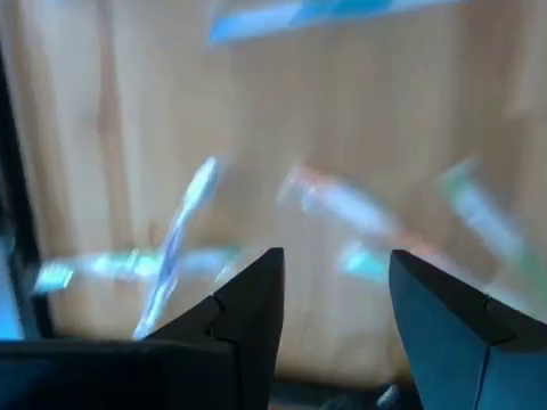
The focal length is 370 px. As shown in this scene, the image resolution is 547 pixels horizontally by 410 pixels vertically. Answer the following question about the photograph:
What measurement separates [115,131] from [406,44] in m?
0.22

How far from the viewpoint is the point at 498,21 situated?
0.670 ft

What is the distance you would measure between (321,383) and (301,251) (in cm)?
12.1

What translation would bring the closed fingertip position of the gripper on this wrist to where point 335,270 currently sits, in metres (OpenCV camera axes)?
(0.028, 0.029, 0.167)

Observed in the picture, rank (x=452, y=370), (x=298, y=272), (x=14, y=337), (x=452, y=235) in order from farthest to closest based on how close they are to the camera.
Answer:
1. (x=14, y=337)
2. (x=298, y=272)
3. (x=452, y=235)
4. (x=452, y=370)

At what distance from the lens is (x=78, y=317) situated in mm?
356

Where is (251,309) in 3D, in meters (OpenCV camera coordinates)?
(-0.004, 0.020, 0.071)

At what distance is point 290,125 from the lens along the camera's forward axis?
254mm

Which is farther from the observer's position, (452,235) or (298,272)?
(298,272)

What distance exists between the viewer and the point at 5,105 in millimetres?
305

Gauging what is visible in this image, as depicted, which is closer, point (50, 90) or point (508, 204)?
point (508, 204)

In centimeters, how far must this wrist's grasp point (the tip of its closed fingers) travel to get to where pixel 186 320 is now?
5.3

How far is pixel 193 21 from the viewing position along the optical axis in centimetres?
25.1

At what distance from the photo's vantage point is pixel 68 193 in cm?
31.9

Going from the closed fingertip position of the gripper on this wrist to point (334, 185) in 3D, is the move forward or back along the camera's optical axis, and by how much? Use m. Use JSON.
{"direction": "forward", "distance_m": 0.145}

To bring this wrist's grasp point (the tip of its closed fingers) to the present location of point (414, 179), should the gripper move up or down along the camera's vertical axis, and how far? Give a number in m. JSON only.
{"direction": "up", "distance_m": 0.037}

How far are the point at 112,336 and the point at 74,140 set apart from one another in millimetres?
180

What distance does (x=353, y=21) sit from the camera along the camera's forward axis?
225mm

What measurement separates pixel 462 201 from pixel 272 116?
0.14 metres

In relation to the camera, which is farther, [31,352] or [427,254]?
[427,254]

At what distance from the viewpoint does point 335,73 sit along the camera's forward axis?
0.24 metres

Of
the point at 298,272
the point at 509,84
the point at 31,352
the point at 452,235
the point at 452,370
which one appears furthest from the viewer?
the point at 298,272

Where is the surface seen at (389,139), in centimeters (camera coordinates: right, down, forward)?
(7.7, -4.3, 23.9)

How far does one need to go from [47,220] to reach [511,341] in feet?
1.19

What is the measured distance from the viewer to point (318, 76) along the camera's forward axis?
24.0 cm

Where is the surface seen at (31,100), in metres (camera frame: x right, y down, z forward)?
(-0.188, -0.081, 0.302)

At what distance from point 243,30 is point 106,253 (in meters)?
0.21
